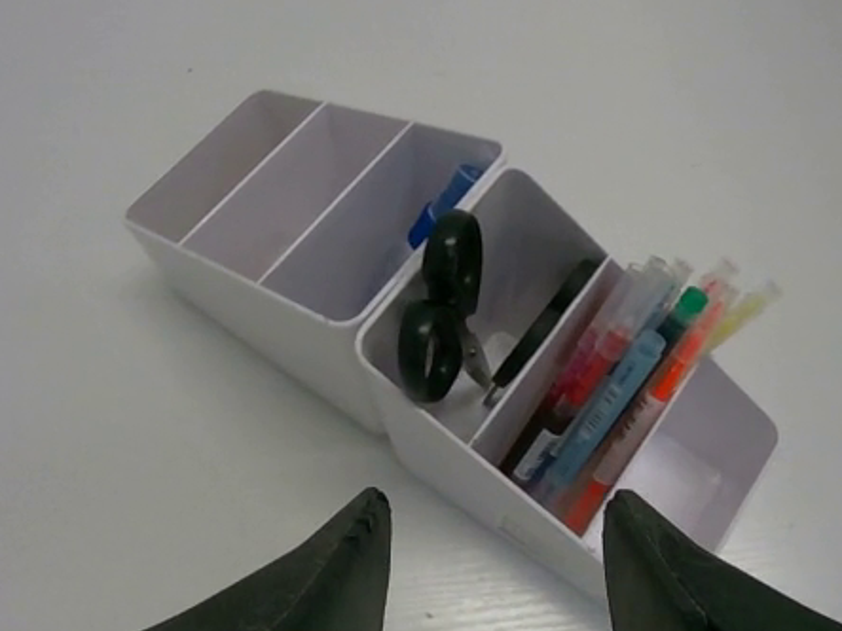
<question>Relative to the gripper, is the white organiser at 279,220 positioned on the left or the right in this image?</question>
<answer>Left</answer>
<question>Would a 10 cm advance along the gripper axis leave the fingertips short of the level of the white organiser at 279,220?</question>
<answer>Yes</answer>
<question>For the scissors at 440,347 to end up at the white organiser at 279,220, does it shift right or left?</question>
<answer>Left</answer>
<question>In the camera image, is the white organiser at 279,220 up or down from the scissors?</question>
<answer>Up</answer>
